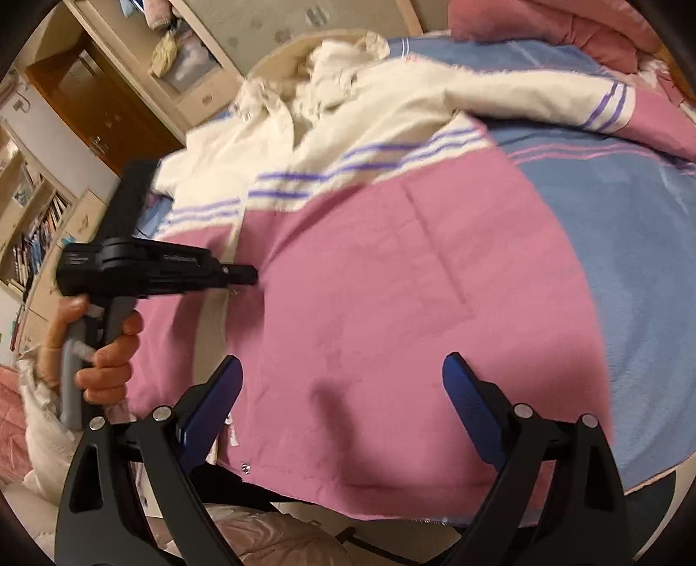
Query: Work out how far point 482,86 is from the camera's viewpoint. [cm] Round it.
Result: 22 cm, roughly.
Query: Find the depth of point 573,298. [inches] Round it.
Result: Approximately 5 in.
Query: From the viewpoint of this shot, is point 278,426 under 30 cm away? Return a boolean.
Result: true
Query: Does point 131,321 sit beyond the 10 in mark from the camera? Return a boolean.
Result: false
